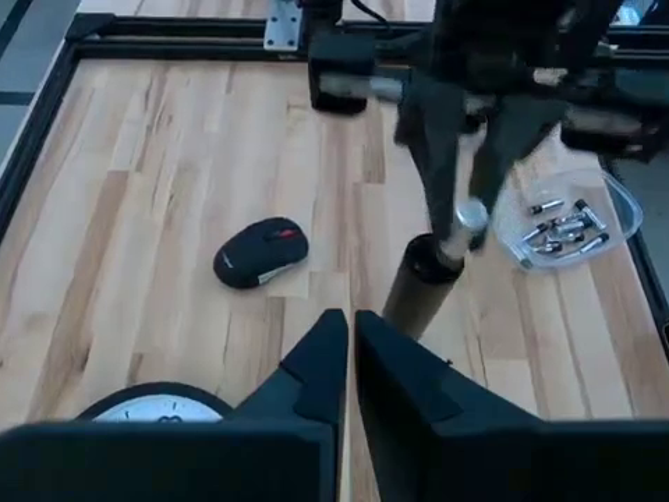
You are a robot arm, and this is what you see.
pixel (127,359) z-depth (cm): 45.4
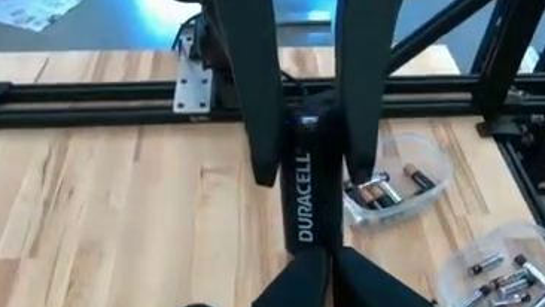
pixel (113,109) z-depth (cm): 72.4
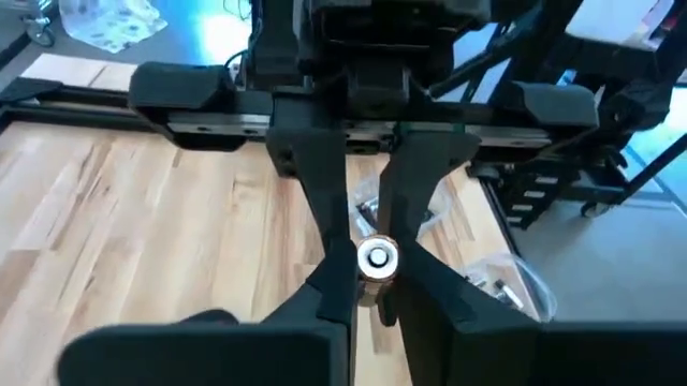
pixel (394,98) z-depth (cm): 15.2
